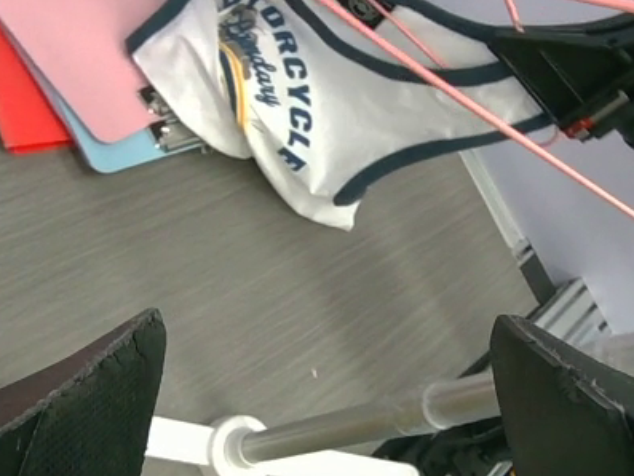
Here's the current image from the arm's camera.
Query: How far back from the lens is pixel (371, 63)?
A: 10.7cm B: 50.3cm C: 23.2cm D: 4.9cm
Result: B
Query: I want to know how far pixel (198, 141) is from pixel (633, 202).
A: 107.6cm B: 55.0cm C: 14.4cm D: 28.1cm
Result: B
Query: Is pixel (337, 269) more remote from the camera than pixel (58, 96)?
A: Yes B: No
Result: A
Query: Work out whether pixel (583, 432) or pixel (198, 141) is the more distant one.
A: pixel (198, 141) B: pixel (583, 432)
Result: A
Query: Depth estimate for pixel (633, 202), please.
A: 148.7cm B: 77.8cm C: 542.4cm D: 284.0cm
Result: B
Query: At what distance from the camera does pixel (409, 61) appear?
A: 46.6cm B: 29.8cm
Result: A
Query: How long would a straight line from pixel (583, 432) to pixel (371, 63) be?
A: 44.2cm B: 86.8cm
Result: A
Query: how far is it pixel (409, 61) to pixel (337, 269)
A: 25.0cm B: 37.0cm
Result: A
